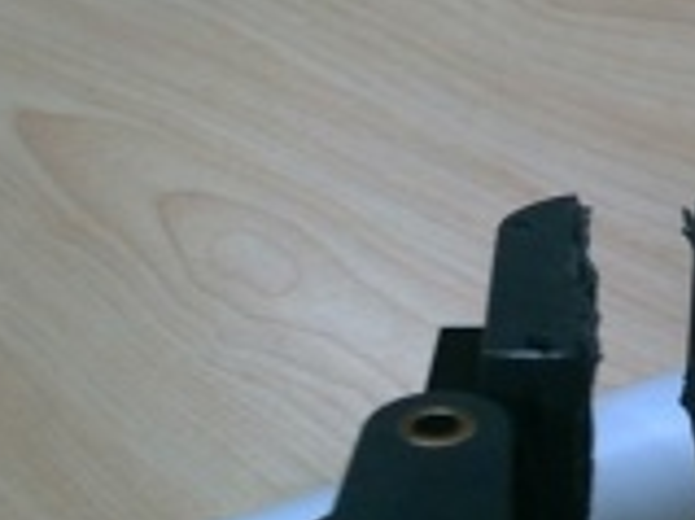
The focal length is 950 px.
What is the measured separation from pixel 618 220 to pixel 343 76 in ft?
0.269

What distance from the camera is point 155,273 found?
0.217 meters

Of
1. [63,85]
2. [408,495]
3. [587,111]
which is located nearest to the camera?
[408,495]

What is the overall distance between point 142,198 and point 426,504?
0.178 m

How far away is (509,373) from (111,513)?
0.426ft

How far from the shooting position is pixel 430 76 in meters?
0.226

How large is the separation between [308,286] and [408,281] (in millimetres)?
22

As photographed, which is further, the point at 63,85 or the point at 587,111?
the point at 63,85

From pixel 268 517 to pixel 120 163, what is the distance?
0.350 ft

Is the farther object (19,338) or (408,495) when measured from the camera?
(19,338)

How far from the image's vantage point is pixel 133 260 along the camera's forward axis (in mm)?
221

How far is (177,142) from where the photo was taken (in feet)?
0.782

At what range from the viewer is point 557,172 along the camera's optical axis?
7.80 inches

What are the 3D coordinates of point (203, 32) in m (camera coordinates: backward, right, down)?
(-0.259, -0.036, -0.060)

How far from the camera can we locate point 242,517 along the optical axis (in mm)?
173

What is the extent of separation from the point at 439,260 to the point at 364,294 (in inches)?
0.65

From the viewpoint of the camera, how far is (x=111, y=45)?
0.875 ft

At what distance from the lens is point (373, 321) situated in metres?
0.192

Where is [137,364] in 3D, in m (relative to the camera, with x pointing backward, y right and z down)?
(-0.205, -0.040, 0.021)

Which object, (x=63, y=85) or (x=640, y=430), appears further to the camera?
(x=63, y=85)

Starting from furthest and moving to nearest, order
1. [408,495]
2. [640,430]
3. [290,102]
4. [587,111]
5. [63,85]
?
[63,85], [290,102], [587,111], [640,430], [408,495]

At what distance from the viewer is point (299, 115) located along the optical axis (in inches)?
9.10

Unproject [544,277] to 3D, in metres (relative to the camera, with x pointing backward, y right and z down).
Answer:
(-0.087, 0.018, 0.002)
